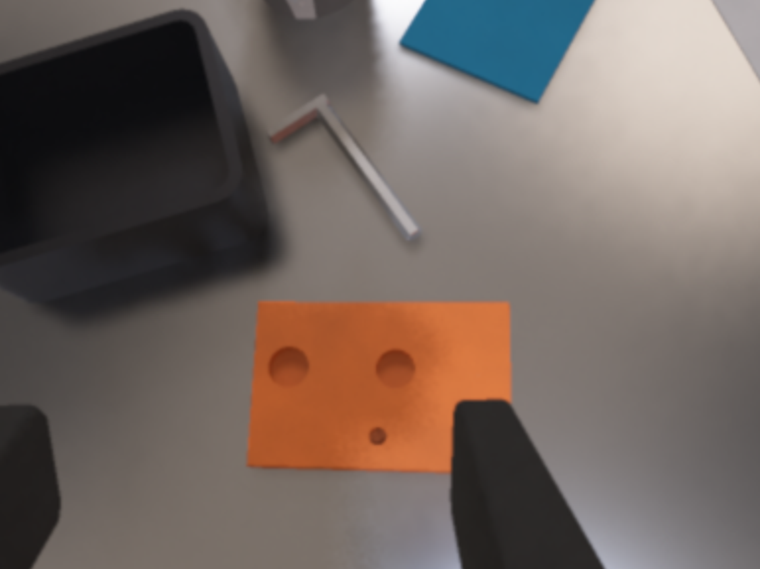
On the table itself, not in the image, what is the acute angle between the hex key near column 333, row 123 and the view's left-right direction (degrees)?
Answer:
Approximately 57°.
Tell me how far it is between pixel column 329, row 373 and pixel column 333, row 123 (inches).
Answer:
Approximately 4.9 inches.
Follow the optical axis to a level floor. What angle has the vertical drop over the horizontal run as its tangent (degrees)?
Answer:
Approximately 73°.
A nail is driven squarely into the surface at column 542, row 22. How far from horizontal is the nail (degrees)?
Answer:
Approximately 90°.
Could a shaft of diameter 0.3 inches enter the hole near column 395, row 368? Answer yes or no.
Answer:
Yes.
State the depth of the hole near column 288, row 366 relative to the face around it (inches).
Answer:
Approximately 0.3 inches.
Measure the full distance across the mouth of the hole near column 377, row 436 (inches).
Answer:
Approximately 0.3 inches.
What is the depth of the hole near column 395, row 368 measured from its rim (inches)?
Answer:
Approximately 0.2 inches.
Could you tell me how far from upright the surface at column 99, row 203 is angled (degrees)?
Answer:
Approximately 90°.
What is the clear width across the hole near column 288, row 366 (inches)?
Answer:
Approximately 0.7 inches.
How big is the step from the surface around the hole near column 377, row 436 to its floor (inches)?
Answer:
Approximately 0.3 inches.
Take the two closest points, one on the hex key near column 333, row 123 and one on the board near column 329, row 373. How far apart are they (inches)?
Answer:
Approximately 1.3 inches.
